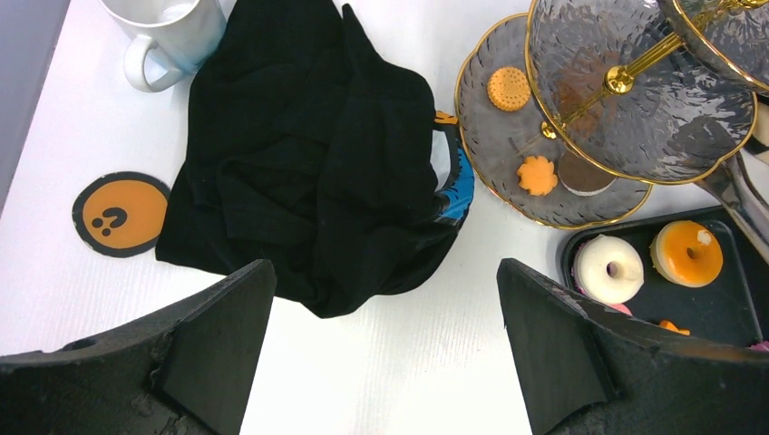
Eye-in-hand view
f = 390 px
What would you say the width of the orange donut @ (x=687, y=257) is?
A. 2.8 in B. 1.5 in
A
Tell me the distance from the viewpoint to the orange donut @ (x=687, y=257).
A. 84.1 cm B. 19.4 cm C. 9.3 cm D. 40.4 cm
D
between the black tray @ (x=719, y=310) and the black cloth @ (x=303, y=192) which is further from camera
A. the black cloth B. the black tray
B
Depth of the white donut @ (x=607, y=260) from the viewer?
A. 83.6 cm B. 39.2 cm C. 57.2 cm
B
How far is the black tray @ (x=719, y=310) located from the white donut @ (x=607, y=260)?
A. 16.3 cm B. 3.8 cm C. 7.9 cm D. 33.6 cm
A
